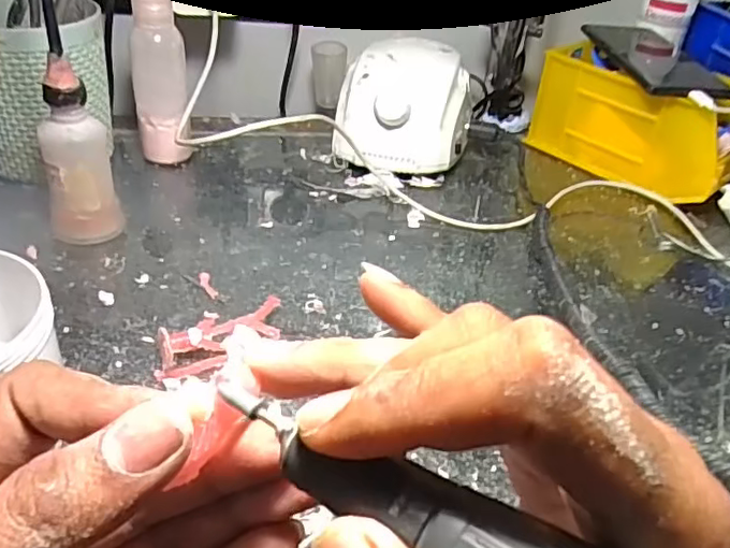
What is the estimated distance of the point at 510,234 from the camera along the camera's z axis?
0.463m

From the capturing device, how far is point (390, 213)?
472 mm

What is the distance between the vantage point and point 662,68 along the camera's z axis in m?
0.645

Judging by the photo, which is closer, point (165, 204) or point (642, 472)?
point (642, 472)

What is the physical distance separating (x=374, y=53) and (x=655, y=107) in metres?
0.231

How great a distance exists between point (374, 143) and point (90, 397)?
14.79 inches

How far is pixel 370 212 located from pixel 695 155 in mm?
261

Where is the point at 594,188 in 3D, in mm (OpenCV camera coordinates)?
(195, -73, 535)

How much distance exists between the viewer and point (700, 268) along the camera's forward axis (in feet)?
1.494

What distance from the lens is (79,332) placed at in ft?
1.127

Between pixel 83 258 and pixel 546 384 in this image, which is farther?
pixel 83 258

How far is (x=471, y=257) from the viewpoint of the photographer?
0.438 metres

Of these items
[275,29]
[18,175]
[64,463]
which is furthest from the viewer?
[275,29]

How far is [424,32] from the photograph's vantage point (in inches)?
23.32

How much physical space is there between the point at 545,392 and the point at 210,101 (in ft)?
1.846

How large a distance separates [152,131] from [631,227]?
375 millimetres

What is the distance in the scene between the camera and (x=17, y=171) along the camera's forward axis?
453 mm

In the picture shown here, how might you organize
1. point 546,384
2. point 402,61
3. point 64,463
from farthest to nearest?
1. point 402,61
2. point 64,463
3. point 546,384

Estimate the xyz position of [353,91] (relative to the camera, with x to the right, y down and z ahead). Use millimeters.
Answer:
(-9, -146, 511)

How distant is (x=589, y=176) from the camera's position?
0.561 m

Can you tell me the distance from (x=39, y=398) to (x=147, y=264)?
0.804 ft

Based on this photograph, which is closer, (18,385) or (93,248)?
(18,385)

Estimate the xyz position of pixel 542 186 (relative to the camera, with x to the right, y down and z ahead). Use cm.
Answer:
(14.8, -7.3, 52.4)
